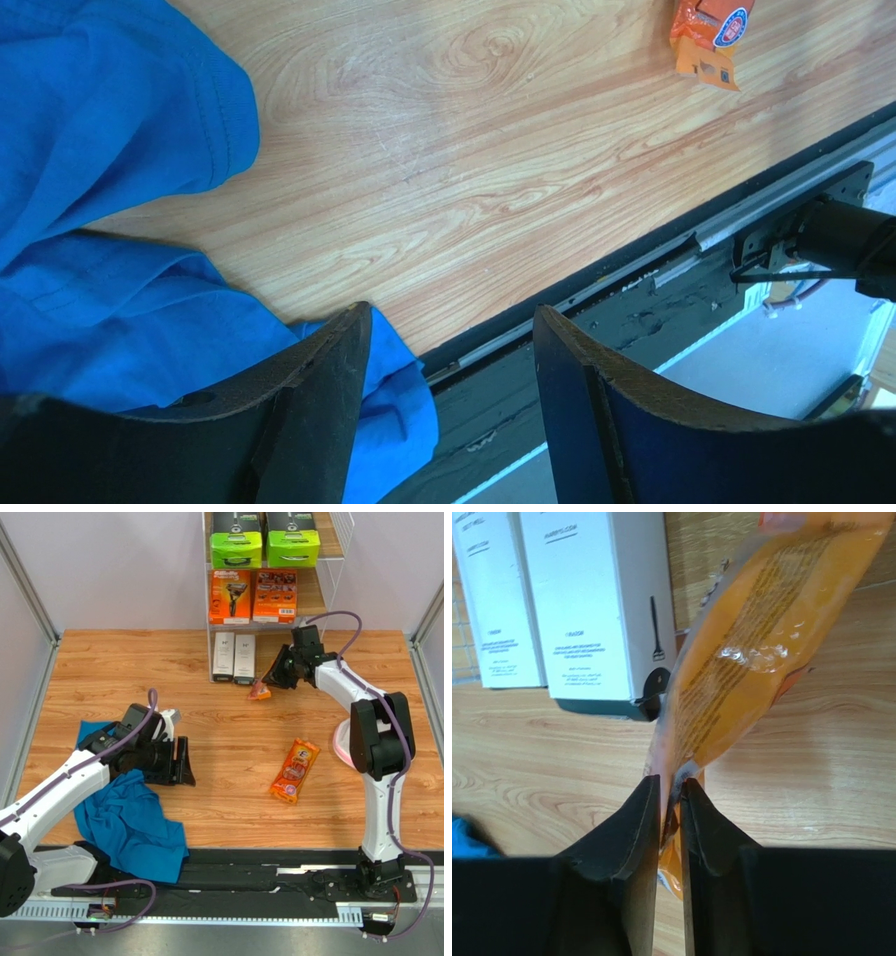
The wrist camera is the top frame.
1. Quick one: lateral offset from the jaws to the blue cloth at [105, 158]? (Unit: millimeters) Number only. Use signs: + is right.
-118
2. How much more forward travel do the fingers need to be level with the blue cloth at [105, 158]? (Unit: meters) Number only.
0.041
